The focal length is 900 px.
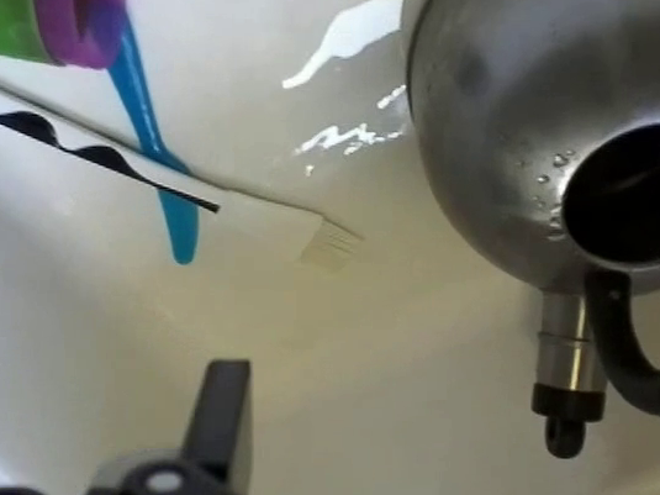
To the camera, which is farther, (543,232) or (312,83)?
(312,83)

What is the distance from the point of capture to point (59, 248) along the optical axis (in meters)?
0.538

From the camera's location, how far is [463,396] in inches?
22.23

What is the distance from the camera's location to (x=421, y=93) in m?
0.458

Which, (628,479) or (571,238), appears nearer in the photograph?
(571,238)

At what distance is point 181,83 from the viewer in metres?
0.491

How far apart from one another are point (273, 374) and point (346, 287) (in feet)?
0.291

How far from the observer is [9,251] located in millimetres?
511

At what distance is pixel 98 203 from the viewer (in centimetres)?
53.1

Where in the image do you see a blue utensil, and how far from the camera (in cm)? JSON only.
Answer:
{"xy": [143, 115], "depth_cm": 50.0}

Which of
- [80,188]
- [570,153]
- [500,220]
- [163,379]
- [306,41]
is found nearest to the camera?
[570,153]

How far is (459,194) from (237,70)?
140 millimetres

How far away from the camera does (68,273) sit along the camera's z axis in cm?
54.3

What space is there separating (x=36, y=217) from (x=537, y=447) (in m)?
0.320

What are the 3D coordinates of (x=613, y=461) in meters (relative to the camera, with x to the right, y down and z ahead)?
(0.156, 0.117, 0.492)

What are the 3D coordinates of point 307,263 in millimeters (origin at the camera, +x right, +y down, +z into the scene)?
(-14, 10, 564)

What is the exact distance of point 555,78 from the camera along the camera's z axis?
390mm

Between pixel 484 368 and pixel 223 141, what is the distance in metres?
0.215
